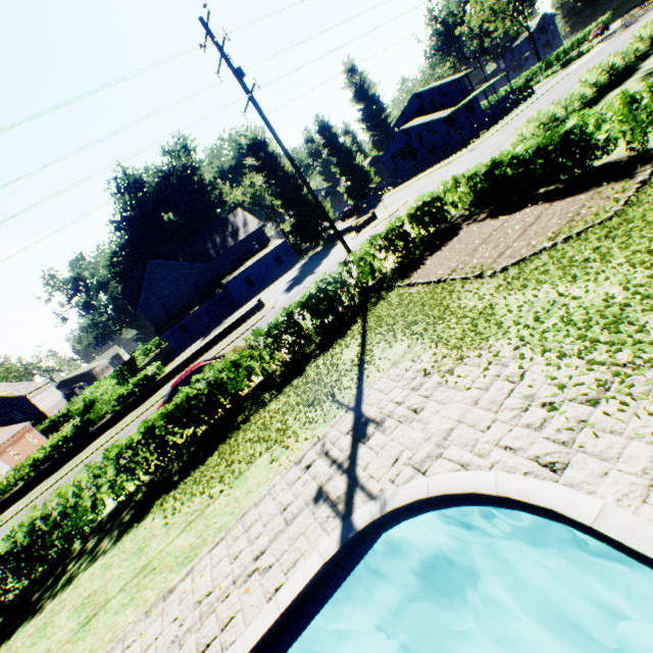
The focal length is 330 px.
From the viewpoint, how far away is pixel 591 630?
476 cm

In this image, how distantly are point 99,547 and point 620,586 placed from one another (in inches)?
469

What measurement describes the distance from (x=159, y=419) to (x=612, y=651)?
11254 mm

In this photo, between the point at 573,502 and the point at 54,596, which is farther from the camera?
the point at 54,596

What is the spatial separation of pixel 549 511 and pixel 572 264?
18.1 ft

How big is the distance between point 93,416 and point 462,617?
88.5ft

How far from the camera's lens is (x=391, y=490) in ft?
16.5

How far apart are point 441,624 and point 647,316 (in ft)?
20.0

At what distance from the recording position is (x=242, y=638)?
4480 millimetres

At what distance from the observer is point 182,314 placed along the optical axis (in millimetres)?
41281

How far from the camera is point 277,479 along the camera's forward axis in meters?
7.07

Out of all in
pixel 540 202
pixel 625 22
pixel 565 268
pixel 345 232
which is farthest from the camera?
pixel 625 22

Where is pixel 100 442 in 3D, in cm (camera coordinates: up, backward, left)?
(-774, -2181, 1510)

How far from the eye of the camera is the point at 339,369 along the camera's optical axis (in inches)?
381

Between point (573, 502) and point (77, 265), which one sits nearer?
point (573, 502)

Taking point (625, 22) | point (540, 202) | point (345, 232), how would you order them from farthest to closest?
point (625, 22), point (345, 232), point (540, 202)

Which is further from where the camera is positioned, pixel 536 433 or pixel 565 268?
pixel 565 268

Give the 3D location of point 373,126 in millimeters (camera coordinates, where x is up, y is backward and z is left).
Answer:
(44097, -71812, -10435)

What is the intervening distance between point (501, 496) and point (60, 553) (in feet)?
40.4

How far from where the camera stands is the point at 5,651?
7.81 m

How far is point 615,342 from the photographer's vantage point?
4832 millimetres

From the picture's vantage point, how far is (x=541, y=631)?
5.07 metres

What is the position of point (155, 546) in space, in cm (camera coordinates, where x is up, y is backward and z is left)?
(-520, -772, 404)
